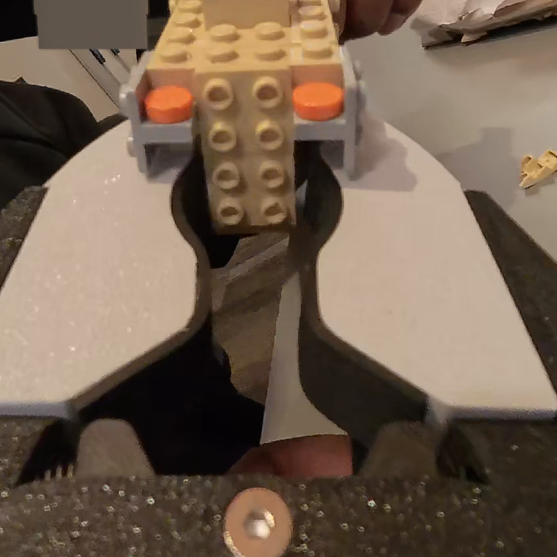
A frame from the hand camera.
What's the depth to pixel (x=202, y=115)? 91 millimetres
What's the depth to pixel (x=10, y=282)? 78 millimetres
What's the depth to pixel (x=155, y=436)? 277 millimetres
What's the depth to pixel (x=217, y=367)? 331 millimetres
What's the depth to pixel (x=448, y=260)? 85 millimetres
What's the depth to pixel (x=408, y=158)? 101 millimetres
